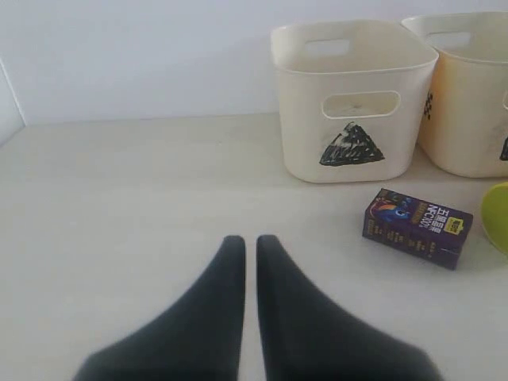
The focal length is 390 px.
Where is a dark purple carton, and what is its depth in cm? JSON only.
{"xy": [429, 230], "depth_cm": 35.6}
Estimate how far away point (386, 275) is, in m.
0.36
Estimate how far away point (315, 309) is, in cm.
7.4
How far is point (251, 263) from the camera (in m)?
0.11
